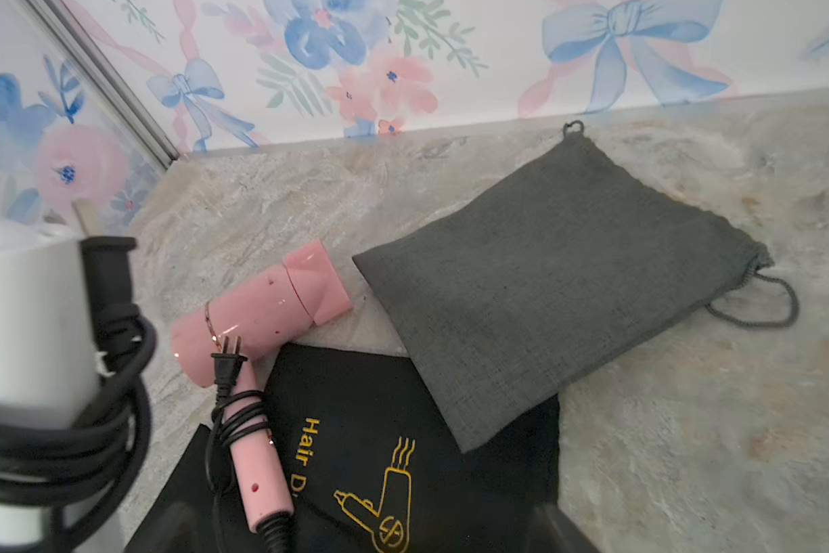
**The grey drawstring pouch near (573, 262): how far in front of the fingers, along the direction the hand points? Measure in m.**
0.289m in the pointing direction.

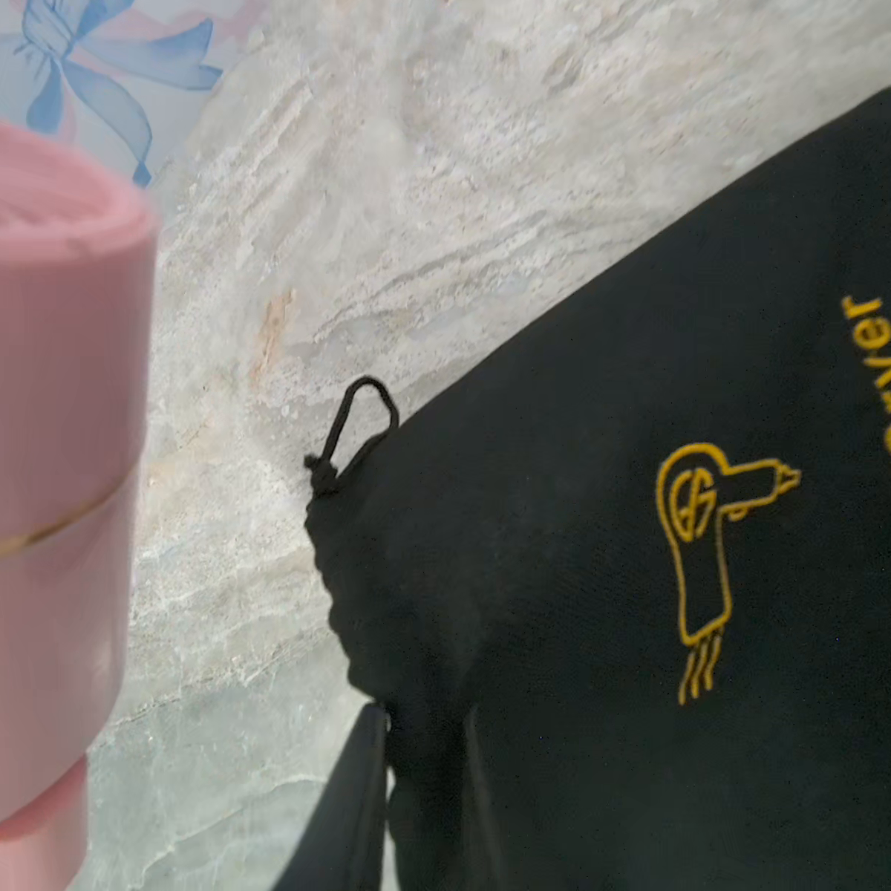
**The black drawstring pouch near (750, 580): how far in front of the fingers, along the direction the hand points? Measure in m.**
0.047m in the pointing direction.

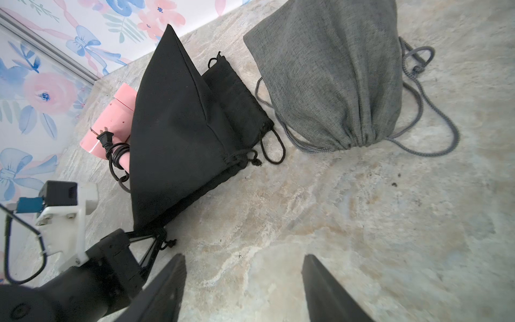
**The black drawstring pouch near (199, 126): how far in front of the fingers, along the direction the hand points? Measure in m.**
0.201m in the pointing direction.

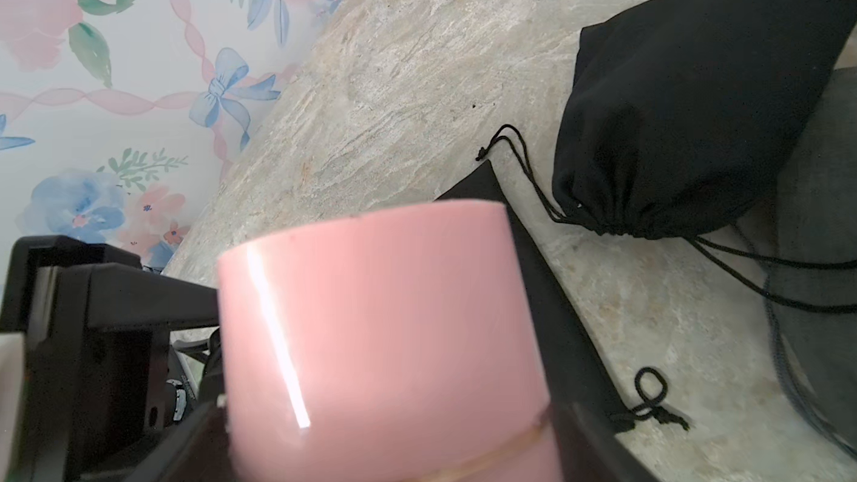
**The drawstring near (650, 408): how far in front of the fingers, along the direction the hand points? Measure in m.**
0.142m in the pointing direction.

